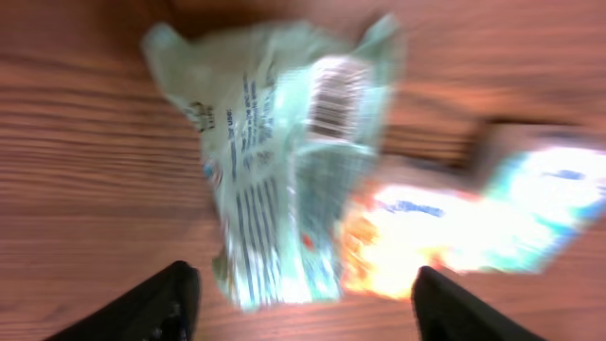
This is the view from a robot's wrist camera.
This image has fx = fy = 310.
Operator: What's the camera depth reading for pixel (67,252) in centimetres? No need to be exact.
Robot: 16
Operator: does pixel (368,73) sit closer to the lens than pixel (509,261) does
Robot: Yes
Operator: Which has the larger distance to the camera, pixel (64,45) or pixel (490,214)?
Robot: pixel (490,214)
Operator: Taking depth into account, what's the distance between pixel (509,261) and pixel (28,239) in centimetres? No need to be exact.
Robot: 24
